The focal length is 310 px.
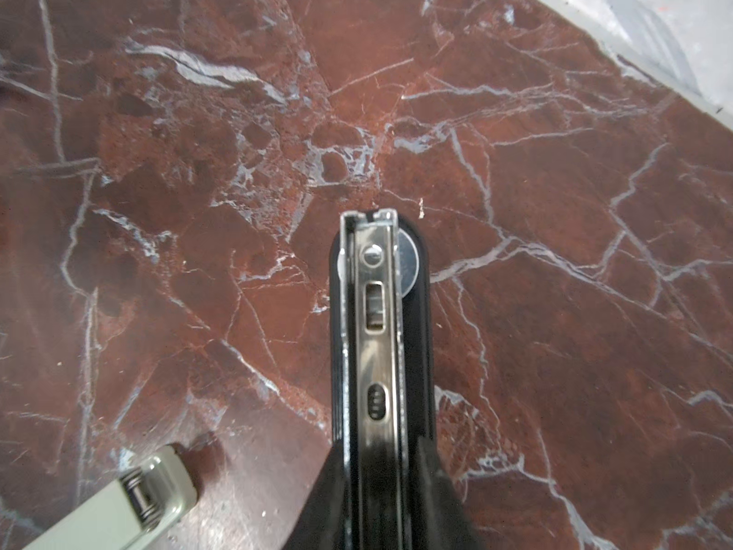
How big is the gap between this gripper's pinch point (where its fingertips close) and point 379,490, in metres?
0.020

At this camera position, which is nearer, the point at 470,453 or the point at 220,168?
the point at 470,453

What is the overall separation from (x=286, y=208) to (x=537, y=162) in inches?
5.99

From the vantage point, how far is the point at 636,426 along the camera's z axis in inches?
5.81

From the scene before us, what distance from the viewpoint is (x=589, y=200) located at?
0.173 metres

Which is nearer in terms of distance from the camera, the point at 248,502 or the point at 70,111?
the point at 248,502

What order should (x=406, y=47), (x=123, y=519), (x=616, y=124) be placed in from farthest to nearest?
(x=406, y=47), (x=616, y=124), (x=123, y=519)

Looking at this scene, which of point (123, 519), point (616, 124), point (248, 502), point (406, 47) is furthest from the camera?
point (406, 47)

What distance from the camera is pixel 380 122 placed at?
0.643 feet

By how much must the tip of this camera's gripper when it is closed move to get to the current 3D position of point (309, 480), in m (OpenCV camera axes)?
(-0.031, 0.046, 0.063)

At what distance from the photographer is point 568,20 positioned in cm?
20.0

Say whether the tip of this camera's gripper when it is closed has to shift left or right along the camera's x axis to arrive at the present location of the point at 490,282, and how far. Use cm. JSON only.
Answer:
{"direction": "right", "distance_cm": 6.6}

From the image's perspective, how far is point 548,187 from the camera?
177 mm

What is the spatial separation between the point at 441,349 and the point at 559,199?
0.107 meters

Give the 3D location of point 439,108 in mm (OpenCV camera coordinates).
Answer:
(46, -98, 194)

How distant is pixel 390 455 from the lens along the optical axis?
7.5 cm

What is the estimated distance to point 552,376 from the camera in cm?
15.6

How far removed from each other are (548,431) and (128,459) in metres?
0.218

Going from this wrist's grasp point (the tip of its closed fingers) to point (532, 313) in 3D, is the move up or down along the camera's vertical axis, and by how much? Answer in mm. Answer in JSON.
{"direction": "up", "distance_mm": 32}

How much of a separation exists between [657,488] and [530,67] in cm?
22.9

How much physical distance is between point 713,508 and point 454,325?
0.465 feet

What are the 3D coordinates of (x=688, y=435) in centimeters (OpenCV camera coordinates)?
(15.8, 7.4, 14.5)

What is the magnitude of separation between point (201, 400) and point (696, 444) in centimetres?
25.1

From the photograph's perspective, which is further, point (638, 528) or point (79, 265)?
point (79, 265)

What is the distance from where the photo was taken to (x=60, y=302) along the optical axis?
190 mm

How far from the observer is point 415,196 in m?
0.183

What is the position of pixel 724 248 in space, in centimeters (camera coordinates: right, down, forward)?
(19.5, -1.4, 16.1)
